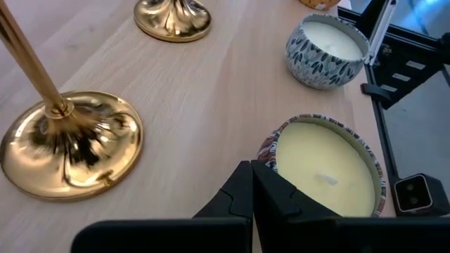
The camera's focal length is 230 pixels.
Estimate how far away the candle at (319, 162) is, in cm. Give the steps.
Real span ~ 5.9 cm
Edge pixels: (280, 136), (375, 200)
Span in the image = sqrt((375 - 280)**2 + (200 - 136)**2) = 115 px
Depth = focal length * real span / span in the image = 230 * 5.9 / 115 = 11.8 cm
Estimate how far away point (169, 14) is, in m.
0.183
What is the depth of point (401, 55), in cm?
57.4
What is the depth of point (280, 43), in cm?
21.6
